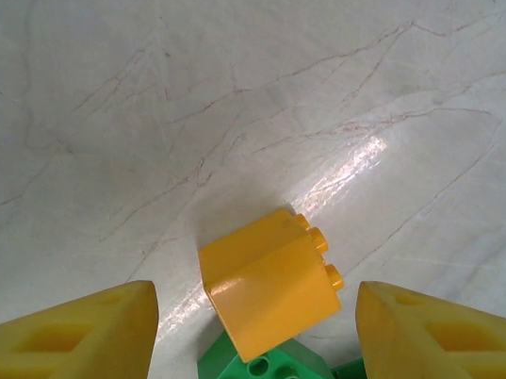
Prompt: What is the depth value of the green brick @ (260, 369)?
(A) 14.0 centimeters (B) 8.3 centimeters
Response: A

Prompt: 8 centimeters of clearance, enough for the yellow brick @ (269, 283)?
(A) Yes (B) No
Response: A

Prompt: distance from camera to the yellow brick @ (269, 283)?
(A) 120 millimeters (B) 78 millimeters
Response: A

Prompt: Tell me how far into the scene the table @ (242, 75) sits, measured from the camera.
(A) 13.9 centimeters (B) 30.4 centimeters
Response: A

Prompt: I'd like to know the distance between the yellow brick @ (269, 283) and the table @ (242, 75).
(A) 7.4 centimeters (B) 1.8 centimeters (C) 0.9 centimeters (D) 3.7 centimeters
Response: A

